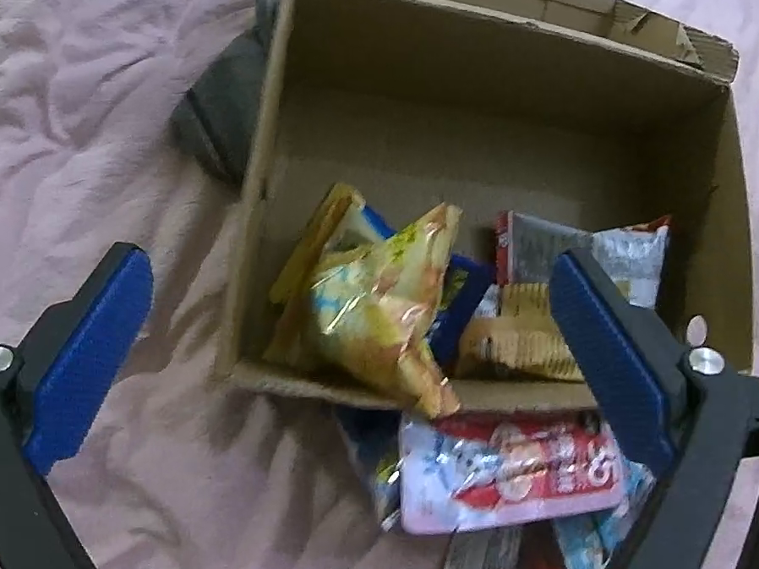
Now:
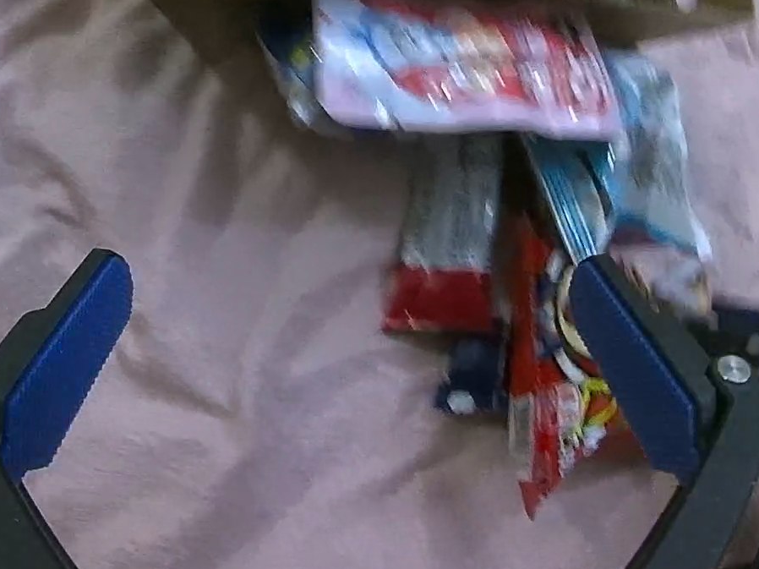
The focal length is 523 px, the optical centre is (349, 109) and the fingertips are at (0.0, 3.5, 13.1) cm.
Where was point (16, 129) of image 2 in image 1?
[114, 464]
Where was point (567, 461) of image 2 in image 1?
out of view
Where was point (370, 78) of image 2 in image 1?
[440, 501]
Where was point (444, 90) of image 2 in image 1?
[493, 501]
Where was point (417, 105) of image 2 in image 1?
[473, 516]
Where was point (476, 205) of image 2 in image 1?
[504, 543]
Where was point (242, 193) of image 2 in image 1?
[315, 531]
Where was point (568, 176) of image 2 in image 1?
[578, 530]
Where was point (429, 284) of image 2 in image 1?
out of view
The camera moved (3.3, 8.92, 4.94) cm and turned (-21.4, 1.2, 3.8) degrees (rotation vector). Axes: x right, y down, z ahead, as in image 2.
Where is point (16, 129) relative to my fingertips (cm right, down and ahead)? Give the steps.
Same point in image 1: (114, 464)
Lens distortion: large, but it mostly cancels out here
With the camera's turn undone = (114, 464) rotated by (21.4, -1.2, -3.8) degrees = (153, 241)
Disparity in x = 153 − 16 = 137 px
Pixels from centre = 153 − 349 = -196 px
Depth = (focal length × move right − pixels from centre × move ahead) / disparity = (523 × 3.3 − (-196) × 4.94) / 137 = (1725.9 − (-968.24)) / 137 = 2694.14 / 137 = 19.7 cm
Right of the camera ≈ -14.7 cm
Down from the camera ≈ 0.9 cm
From the fingertips = (right, down, depth) − fingertips = (-14.7, 0.9, 19.7) − (0.0, 3.5, 13.1) = (-14.7, -2.6, 6.6) cm
Would closing now pinch that exact spot? no
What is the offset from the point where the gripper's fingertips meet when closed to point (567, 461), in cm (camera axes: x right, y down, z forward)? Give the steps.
Same point in image 1: out of view, so can't triangulate
Depth by eye ≈ 12.7 cm
Right of the camera ≈ 6.9 cm
Down from the camera ≈ 11.1 cm
From the fingertips = (right, down, depth) − fingertips = (6.9, 11.1, 12.7) − (0.0, 3.5, 13.1) = (6.9, 7.6, -0.4) cm
Would closing now pinch that exact spot? no
